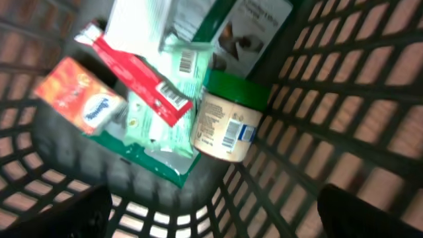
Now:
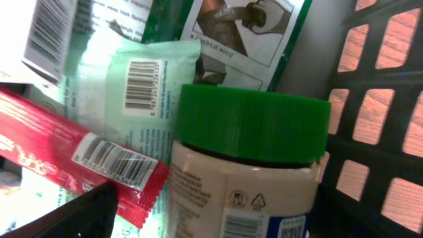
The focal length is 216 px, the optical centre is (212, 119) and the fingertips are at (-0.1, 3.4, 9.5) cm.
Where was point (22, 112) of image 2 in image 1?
[140, 66]
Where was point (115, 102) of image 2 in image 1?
[175, 68]
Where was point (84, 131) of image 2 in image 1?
[161, 79]
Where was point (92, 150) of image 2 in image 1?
[162, 88]
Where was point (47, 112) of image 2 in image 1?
[149, 68]
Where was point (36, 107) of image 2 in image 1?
[145, 65]
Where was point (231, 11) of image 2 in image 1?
[235, 38]
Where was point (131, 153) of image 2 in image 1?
[177, 93]
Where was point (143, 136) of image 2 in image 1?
[185, 84]
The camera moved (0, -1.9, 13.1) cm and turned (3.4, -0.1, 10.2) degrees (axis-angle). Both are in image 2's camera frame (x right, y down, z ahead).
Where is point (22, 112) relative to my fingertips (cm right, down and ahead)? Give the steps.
In image 1: (140, 66)
Lens distortion: small
Without the rotation = (140, 66) rotated by (-3.4, 0.1, -10.2) degrees = (134, 93)
Parallax in x = 134 - 22 = 112 px
Pixels from centre = 134 - 212 = -78 px
Depth = (focal length * move right - pixels from centre * move ahead) / parallax = (216 * 0 - (-78) * 13.1) / 112 = (0 - (-1021.8)) / 112 = 1021.8 / 112 = 9.1 cm
Right of the camera: about -8.2 cm
Down from the camera: about -0.3 cm
From the fingertips = (right, down, depth) - fingertips = (-8.2, -0.3, 9.1) - (-0.1, 3.4, 9.5) = (-8.1, -3.7, -0.4) cm
Between the fingers? no
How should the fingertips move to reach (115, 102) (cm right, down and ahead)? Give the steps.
In image 1: (175, 68)
Lens distortion: small
Without the rotation = (175, 68) rotated by (-3.4, 0.1, -10.2) degrees = (169, 89)
Parallax in x = 169 - 115 = 54 px
Pixels from centre = 169 - 212 = -43 px
Depth = (focal length * move right - pixels from centre * move ahead) / parallax = (216 * 0 - (-43) * 13.1) / 54 = (0 - (-563.3)) / 54 = 563.3 / 54 = 10.4 cm
Right of the camera = (x - centre x) * depth / focal length = (115 - 212) * 10.4 / 216 = -4.7 cm
Down from the camera = (y - centre y) * depth / focal length = (102 - 119) * 10.4 / 216 = -0.8 cm
From the fingertips = (right, down, depth) - fingertips = (-4.7, -0.8, 10.4) - (-0.1, 3.4, 9.5) = (-4.6, -4.2, 0.9) cm
Between the fingers? no
